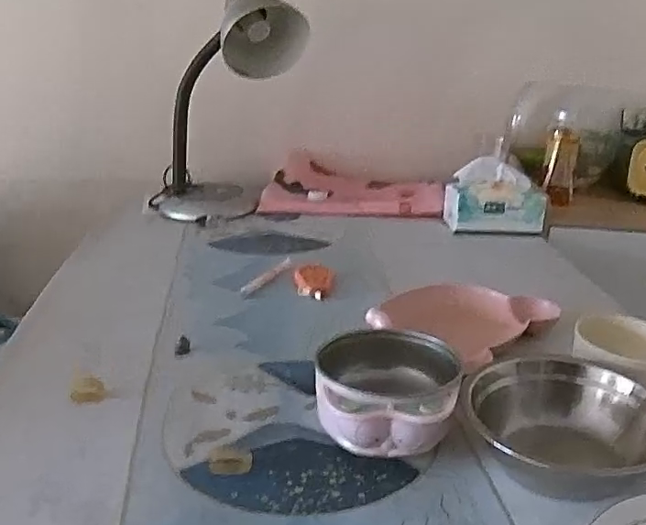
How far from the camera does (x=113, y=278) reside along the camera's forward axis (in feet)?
3.090

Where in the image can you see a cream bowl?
(627, 341)

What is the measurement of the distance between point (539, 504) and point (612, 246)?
845 millimetres

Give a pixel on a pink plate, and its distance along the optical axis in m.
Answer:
(462, 316), 0.814 m

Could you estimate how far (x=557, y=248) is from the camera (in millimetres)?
1208

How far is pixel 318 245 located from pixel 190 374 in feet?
1.438

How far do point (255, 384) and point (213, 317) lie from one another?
173mm

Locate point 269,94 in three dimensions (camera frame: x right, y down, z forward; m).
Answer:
(-0.118, -0.354, 1.414)

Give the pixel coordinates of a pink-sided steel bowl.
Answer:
(386, 389)

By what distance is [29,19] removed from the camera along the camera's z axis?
4.247 ft

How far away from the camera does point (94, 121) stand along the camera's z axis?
1385mm

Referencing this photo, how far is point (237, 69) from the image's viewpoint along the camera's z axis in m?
1.072

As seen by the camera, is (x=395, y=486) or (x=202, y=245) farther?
(x=202, y=245)

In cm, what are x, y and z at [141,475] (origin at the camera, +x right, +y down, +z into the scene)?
(-15.3, 16.6, 53.0)

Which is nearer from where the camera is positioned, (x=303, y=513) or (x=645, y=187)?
(x=303, y=513)

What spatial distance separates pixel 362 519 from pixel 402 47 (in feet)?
3.733

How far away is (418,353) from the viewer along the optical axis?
61.1cm

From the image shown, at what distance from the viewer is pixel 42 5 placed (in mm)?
1290

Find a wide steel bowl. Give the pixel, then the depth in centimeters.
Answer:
(572, 421), 60.2 centimeters

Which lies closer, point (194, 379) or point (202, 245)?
point (194, 379)

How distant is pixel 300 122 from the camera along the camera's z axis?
4.721 ft
